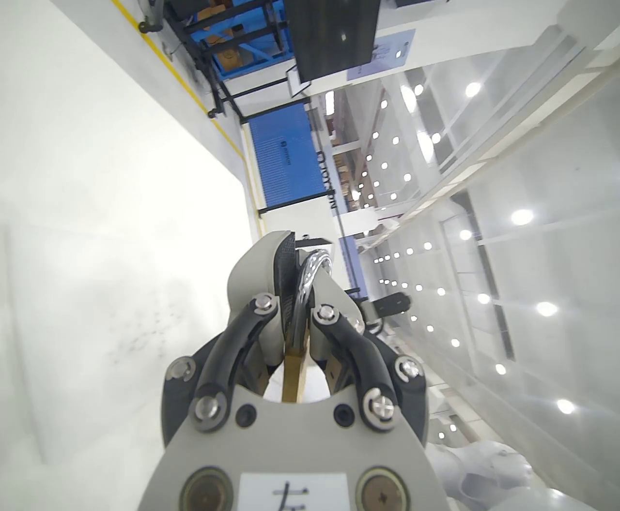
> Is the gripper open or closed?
The gripper is nearly closed, with its jaws around a shiny metal object.
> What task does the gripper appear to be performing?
Holding a shiny, curved metal object
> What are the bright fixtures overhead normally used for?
Lighting the room
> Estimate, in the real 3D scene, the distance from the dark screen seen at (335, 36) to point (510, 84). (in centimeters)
My estimate is 499 cm.
